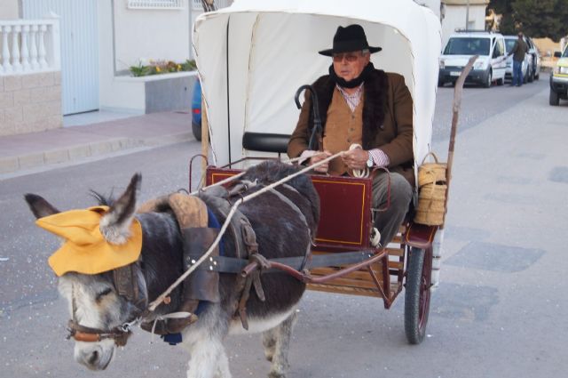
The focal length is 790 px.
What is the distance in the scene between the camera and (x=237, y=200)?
4.13 metres

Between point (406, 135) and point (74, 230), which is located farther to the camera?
point (406, 135)

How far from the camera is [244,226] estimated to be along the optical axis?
388 cm

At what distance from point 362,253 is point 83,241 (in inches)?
89.5

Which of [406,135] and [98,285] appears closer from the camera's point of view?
[98,285]

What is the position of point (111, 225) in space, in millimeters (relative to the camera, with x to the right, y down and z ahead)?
(-678, 143, 3117)

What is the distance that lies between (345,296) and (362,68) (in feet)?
6.75

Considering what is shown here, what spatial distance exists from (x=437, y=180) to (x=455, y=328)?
1.33 metres

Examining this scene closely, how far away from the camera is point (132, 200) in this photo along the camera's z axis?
10.0ft

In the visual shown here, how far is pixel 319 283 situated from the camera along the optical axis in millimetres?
4594

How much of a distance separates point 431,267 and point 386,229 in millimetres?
810

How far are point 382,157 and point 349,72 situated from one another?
2.15 ft

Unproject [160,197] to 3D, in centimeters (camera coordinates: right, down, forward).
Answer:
(-59, 4, 378)

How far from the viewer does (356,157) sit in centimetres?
516

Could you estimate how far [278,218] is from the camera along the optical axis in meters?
4.22

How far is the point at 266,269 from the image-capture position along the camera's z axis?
3.91m

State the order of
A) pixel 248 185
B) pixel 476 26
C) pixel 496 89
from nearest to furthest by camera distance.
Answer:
pixel 248 185
pixel 496 89
pixel 476 26

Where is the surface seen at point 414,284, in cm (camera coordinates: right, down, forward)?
(88, 64, 539)

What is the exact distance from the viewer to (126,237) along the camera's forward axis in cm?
318

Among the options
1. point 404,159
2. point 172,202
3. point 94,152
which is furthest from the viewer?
point 94,152

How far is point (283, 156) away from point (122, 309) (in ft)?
11.7

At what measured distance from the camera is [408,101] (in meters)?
5.52

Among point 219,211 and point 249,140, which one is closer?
point 219,211
